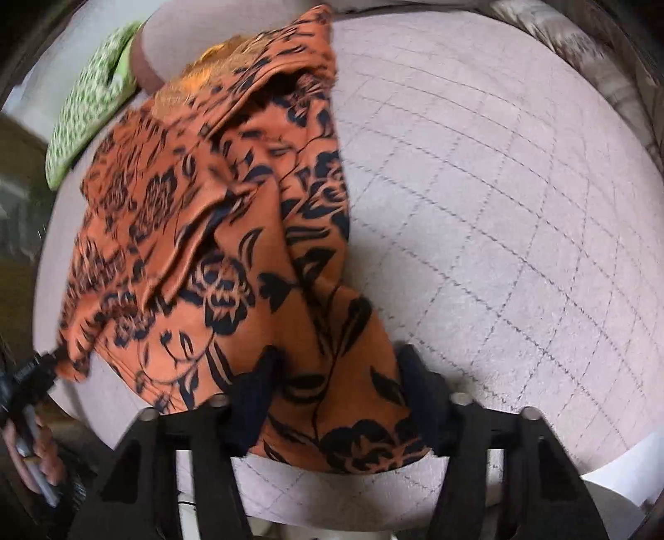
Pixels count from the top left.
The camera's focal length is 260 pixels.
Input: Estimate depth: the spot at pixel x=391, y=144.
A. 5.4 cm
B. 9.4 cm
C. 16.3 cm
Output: C
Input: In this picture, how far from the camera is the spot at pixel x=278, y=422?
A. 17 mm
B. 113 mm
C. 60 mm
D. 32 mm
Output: B
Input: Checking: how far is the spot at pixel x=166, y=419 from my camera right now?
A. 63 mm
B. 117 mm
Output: A
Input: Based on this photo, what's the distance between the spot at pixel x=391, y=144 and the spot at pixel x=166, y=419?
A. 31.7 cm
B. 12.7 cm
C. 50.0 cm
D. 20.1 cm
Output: D
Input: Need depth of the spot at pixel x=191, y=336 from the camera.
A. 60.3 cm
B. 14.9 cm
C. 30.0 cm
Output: B
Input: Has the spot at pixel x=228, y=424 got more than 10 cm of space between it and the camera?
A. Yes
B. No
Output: B
